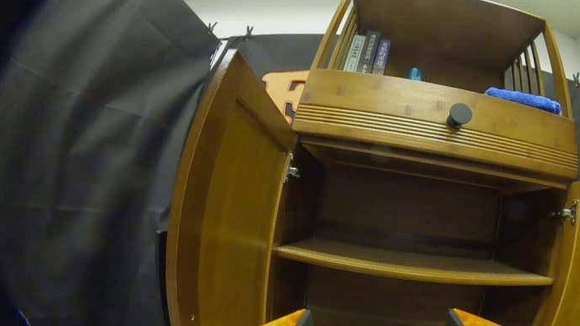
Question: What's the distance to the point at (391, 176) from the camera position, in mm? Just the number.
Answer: 732

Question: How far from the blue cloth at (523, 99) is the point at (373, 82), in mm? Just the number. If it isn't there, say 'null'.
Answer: 307

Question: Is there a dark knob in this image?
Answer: Yes.

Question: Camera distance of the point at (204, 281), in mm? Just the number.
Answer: 223

